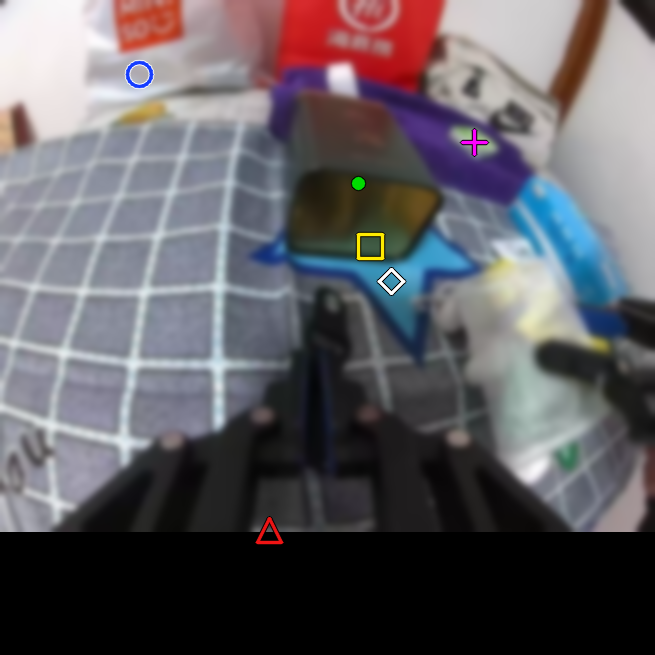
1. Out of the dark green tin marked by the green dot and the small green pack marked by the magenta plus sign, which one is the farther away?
The small green pack
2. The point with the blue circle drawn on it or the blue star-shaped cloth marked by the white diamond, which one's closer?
The blue star-shaped cloth marked by the white diamond
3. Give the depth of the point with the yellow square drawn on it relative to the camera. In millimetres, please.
173 mm
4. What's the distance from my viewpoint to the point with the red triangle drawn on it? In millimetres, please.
75 mm
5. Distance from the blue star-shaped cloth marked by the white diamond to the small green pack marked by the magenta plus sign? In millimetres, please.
287 mm
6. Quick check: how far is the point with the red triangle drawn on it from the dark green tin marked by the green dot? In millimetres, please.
157 mm
